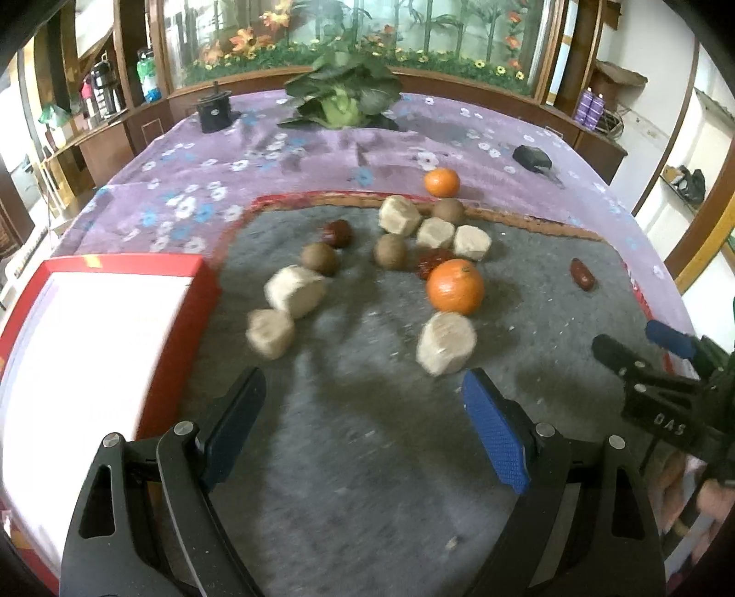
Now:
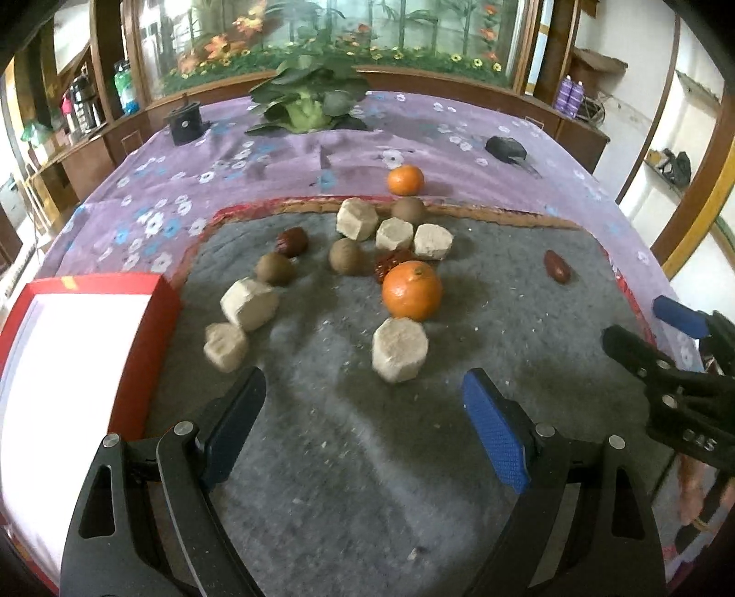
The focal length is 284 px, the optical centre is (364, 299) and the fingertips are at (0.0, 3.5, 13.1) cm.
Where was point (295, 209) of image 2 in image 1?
[336, 202]
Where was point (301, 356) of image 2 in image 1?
[346, 346]
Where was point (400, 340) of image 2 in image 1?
[450, 333]
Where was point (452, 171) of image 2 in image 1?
[483, 177]
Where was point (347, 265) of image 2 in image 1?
[393, 260]
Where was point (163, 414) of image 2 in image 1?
[194, 403]
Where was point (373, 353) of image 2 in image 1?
[420, 346]
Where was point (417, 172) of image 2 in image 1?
[454, 176]
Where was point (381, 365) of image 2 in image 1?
[429, 357]
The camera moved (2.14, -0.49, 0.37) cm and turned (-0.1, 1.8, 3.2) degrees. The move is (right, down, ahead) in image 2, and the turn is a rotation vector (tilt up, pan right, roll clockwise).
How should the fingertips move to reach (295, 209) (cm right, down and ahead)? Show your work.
In image 1: (336, 202)
Lens distortion: too large to triangulate
Estimated depth ≈ 21.4 cm
Right of the camera ≈ -5.5 cm
Down from the camera ≈ -7.2 cm
Offset = (right, down, depth) - fingertips = (-5.5, -7.2, 21.4) - (0.0, 3.5, 13.1) = (-5.5, -10.7, 8.3) cm
Would closing now pinch that exact spot? no
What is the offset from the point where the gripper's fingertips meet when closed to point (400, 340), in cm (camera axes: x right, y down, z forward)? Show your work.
In image 1: (450, 333)
Lens distortion: small
With the camera's turn undone = (450, 333) rotated by (0.1, -1.8, -3.2) degrees = (442, 328)
Shift in x = 442 - 400 = 42 px
Pixels from centre = 442 - 364 = 78 px
Depth = (focal length × move right - pixels from centre × move ahead) / shift = (284 × 2.14 - 78 × 0.37) / 42 = (607.76 - 28.86) / 42 = 578.9 / 42 = 13.8 cm
Right of the camera = (x - centre x) × depth / focal length = (400 - 364) × 13.8 / 284 = 1.7 cm
Down from the camera = (y - centre y) × depth / focal length = (340 - 299) × 13.8 / 284 = 2.0 cm
Offset = (right, down, depth) - fingertips = (1.7, 2.0, 13.8) - (0.0, 3.5, 13.1) = (1.7, -1.5, 0.7) cm
Would closing now pinch that exact spot? maybe
